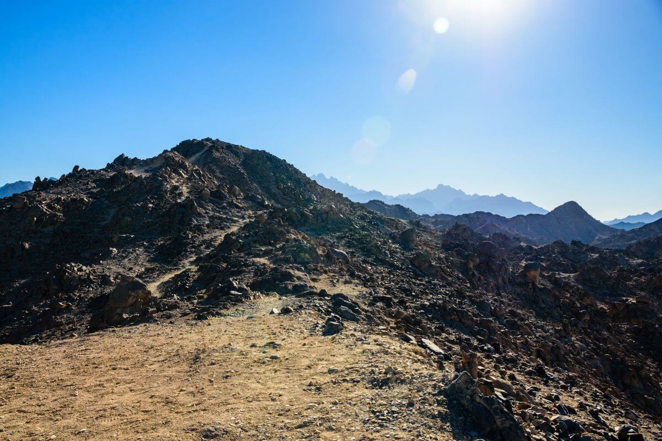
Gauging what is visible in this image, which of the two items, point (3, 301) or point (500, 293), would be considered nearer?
point (3, 301)

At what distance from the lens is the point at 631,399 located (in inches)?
863

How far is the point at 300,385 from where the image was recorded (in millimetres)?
9945

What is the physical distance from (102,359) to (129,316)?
5538 millimetres

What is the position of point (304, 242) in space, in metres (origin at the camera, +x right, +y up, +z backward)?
(-2.03, -1.70, -26.80)

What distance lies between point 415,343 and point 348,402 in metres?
5.79

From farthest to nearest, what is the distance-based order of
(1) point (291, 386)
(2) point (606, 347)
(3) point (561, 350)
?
1. (2) point (606, 347)
2. (3) point (561, 350)
3. (1) point (291, 386)

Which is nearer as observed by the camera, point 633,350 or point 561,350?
point 561,350

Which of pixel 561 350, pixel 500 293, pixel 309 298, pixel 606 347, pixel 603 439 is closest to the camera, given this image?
pixel 603 439

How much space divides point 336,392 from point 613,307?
138 feet

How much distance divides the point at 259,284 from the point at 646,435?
19.7 m

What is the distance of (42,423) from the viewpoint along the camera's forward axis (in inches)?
344

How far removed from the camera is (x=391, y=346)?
12227 millimetres

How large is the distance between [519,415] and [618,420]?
10.7 meters

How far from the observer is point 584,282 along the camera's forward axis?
47.1 m

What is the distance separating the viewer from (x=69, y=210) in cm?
3475

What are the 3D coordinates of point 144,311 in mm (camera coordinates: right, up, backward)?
(-9642, -4686, -18219)

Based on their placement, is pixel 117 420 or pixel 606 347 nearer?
pixel 117 420

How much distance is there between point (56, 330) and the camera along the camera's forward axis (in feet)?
63.7

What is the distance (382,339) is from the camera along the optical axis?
42.6 ft

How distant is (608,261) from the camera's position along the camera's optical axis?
60969 mm

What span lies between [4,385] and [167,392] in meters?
5.59

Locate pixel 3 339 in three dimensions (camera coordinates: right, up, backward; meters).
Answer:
(-18.50, -6.71, -19.91)
